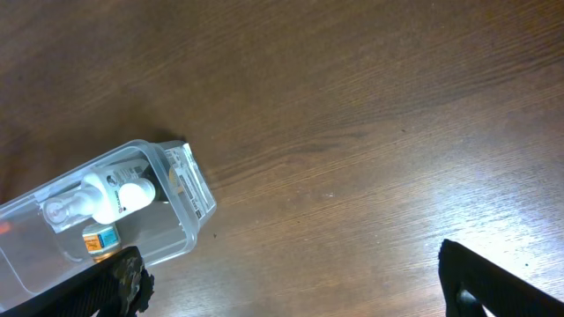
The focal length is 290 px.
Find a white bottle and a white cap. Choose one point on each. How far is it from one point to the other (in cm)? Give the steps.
White bottle: pixel (97, 201), depth ≈ 30.2 cm
White cap: pixel (137, 192), depth ≈ 28.5 cm
Difference in the image plane ≈ 5.4 cm
Depth difference = 30.2 - 28.5 = 1.7 cm
Distance = √(difference in the image plane² + depth difference²) = √(5.4² + 1.7²) = 5.7 cm
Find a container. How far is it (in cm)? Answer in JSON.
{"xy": [44, 255], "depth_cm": 47.6}
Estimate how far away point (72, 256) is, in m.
0.467
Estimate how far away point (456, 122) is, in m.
0.330
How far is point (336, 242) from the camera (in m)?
0.385
